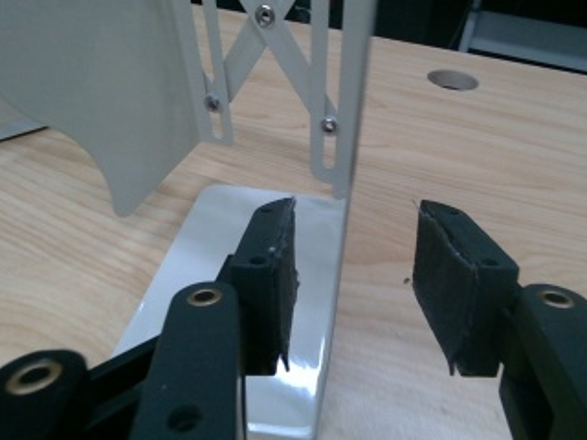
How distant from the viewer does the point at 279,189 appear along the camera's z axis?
0.808 feet

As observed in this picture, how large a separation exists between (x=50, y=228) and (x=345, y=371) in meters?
0.17

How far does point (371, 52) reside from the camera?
1.399 feet

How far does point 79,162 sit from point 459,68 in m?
0.35

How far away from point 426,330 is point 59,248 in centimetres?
18.4

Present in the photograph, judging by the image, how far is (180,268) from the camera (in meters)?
0.20

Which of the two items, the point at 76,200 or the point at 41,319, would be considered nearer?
the point at 41,319

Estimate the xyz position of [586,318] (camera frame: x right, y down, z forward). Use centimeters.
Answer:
(4.7, 1.6, 6.0)

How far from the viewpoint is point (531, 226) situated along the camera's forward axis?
221 millimetres

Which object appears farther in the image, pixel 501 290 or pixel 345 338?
pixel 345 338

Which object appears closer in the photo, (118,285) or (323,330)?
(323,330)

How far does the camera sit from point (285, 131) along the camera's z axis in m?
0.30

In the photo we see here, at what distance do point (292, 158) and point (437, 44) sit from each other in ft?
4.99

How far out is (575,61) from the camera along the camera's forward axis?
145.6 cm

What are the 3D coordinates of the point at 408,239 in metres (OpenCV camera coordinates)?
(0.063, 0.011, 0.213)

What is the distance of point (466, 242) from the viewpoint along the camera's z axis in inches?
3.09

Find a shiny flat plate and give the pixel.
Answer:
[213,228]

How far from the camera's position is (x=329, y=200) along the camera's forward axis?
0.24 m
